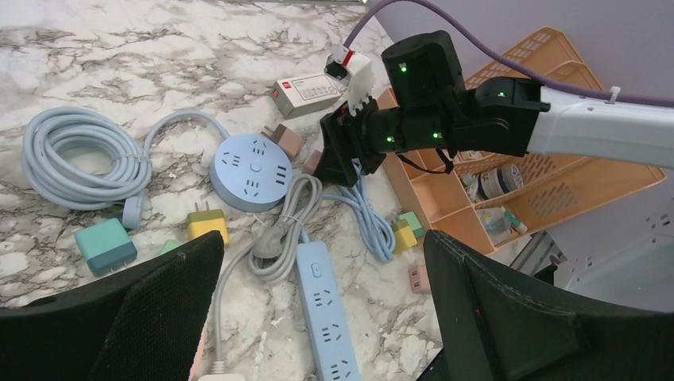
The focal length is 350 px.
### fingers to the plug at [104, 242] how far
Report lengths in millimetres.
297

